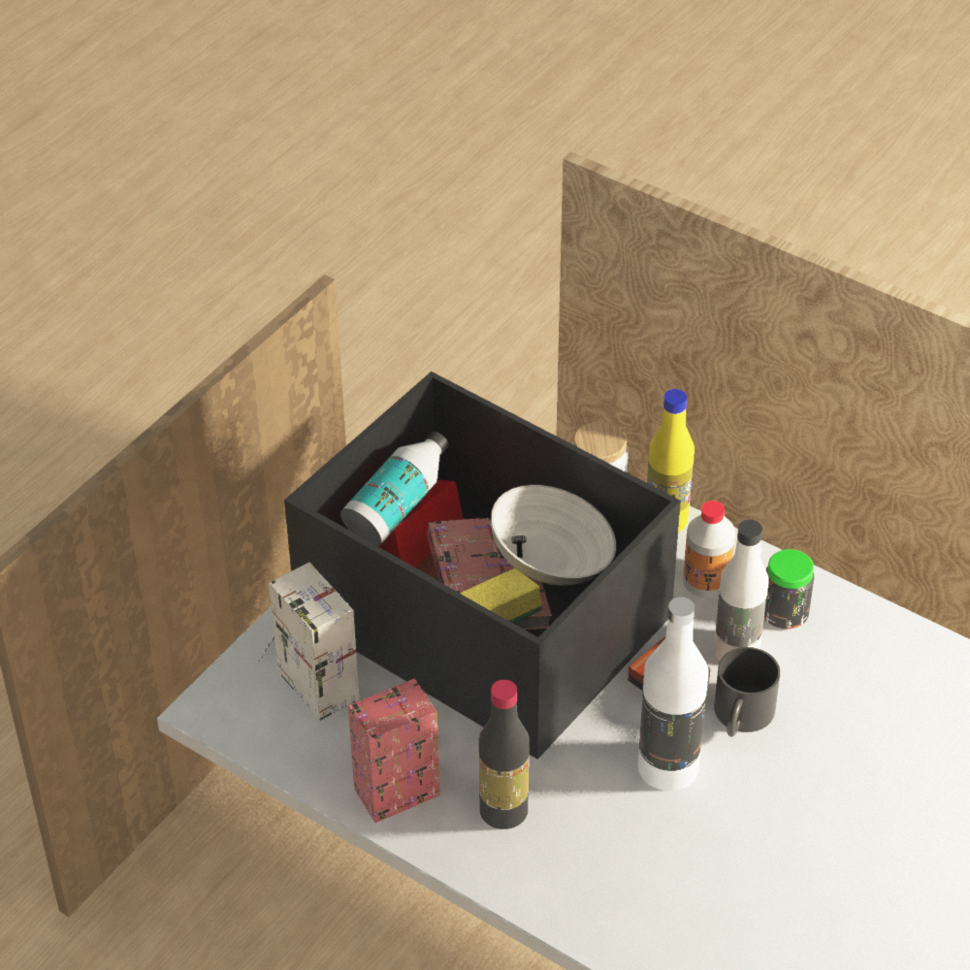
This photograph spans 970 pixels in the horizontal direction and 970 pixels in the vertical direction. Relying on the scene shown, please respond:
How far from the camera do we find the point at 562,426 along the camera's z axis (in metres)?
3.644

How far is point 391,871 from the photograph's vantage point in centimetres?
356.2

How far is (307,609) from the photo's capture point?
283.2cm

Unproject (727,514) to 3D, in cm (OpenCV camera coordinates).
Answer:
(37.3, 4.5, 353.4)

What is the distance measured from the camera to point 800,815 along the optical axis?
111.22 inches

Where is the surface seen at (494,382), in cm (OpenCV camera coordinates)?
(1.7, -19.3, 434.1)

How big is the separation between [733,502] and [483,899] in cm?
97.7

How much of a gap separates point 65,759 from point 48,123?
2017mm

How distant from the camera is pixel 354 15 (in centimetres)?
519.9

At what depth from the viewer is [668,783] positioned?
284.1 centimetres

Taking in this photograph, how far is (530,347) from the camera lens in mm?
4409

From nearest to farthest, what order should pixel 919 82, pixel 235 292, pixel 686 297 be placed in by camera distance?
pixel 686 297 < pixel 235 292 < pixel 919 82

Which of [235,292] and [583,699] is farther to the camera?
[235,292]

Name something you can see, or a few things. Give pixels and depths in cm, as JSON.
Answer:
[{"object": "jar", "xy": [789, 589], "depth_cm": 297.9}]

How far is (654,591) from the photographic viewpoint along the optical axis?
2961 mm

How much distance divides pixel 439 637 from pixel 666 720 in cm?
30.8

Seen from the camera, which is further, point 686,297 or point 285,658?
point 686,297

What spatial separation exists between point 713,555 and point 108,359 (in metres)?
1.743
